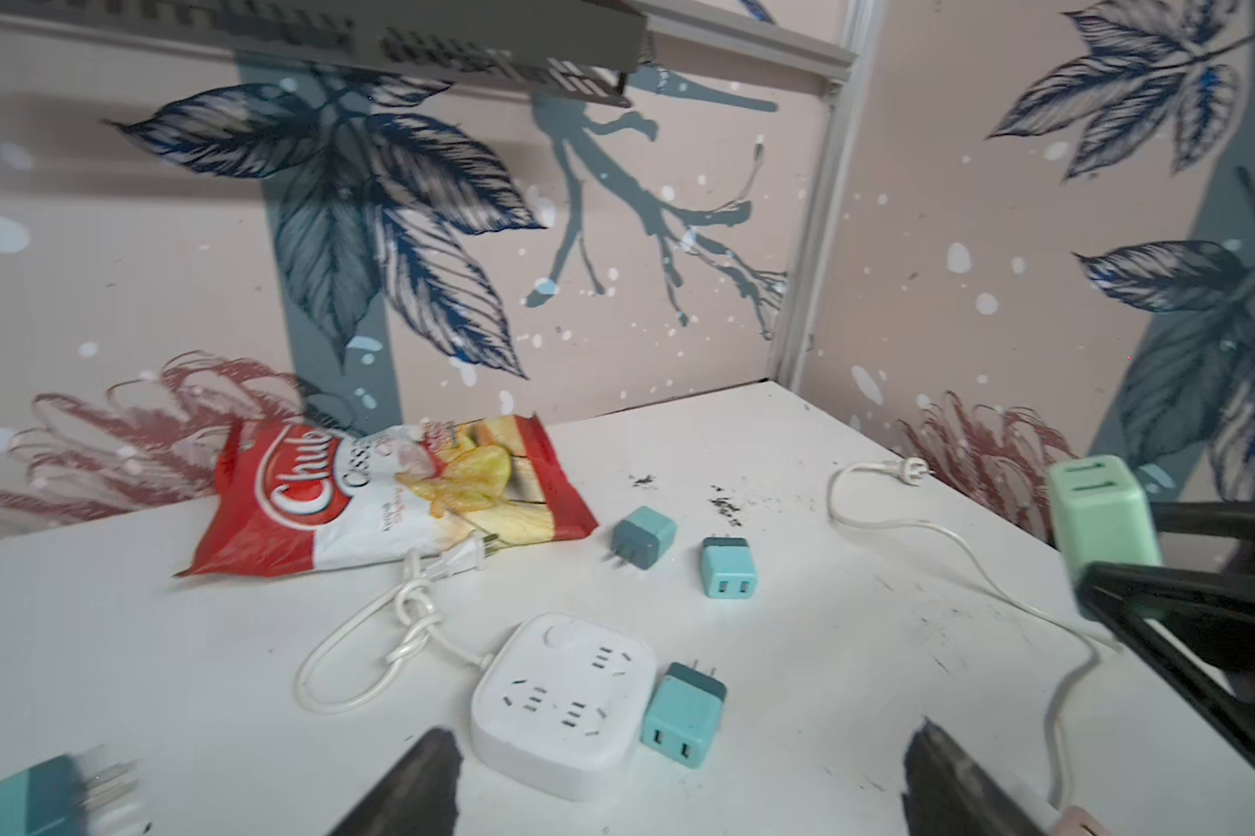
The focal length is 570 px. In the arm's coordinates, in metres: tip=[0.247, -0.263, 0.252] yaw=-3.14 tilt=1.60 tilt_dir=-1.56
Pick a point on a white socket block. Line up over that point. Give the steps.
White socket block: pixel (566, 686)
Going straight down, the gripper lands: below the picture
Gap right in the picture ~ -0.041 m
Gap up in the picture ~ 0.191 m
Picture right, in the arm's axes = (cos(yaw), sin(yaw)) = (cos(-3.14), sin(-3.14)) = (-1.000, -0.002)
Picture up, in the arm's axes = (-sin(yaw), cos(yaw)) = (0.002, -1.000)
Move = gap right * picture right + gap up * picture up = -0.041 * (-1.000, -0.002) + 0.191 * (0.002, -1.000) = (0.041, -0.191) m
New position = tip + move = (0.247, -0.263) + (0.041, -0.191) = (0.288, -0.454) m
Distance to move = sqrt(0.041**2 + (-0.191)**2) = 0.195 m
Lined up to begin with (within 0.02 m)? 0.195 >= 0.02, so no
